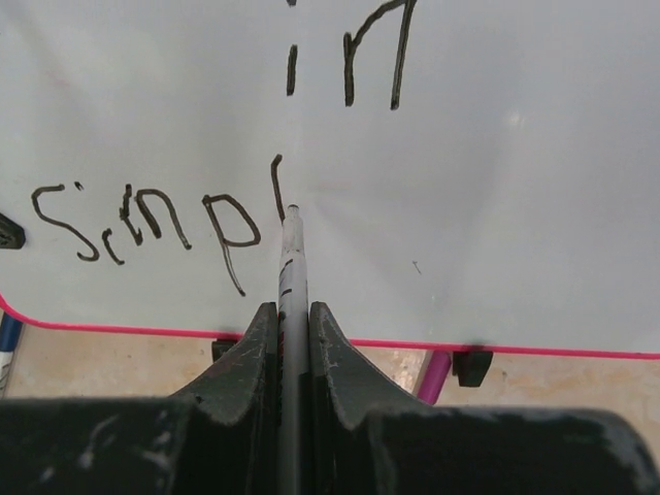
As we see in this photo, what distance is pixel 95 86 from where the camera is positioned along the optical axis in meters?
0.16

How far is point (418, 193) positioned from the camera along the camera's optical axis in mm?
193

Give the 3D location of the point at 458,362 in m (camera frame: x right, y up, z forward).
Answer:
(0.081, -0.072, 0.283)

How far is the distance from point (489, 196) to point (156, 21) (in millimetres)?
145

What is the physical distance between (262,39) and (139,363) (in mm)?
223

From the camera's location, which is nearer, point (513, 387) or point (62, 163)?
point (62, 163)

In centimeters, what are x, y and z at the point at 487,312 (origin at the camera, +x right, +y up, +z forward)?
(8.7, -3.6, 24.9)

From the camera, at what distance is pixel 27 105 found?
0.16 metres

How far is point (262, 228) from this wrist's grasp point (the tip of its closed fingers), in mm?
70

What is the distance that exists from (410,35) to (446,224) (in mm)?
86

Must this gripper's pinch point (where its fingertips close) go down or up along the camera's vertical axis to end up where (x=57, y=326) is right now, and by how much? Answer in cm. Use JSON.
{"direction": "down", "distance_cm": 2.7}

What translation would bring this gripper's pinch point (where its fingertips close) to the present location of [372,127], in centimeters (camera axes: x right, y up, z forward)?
(2.7, 6.8, 2.4)

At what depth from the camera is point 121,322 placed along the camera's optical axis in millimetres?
259

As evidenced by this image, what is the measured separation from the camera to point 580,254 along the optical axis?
8.62 inches

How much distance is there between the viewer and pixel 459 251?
0.22 metres

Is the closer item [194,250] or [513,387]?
[194,250]

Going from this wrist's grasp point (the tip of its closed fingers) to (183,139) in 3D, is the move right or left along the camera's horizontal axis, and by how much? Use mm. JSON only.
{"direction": "left", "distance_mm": 48}

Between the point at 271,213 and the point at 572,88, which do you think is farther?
the point at 271,213

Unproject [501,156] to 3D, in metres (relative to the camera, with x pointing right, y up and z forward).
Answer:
(0.069, 0.037, 0.181)

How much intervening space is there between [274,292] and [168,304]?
6.2 cm

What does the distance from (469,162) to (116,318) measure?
21.1 cm

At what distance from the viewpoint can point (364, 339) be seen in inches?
10.52

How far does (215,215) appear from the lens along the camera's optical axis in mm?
202

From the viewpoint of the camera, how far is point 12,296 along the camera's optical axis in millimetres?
243

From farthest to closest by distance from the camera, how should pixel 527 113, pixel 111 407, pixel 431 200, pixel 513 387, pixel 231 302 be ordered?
pixel 513 387
pixel 231 302
pixel 431 200
pixel 527 113
pixel 111 407

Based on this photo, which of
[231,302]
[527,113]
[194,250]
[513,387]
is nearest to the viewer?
[527,113]

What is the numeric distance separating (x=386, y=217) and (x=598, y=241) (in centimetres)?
10.2
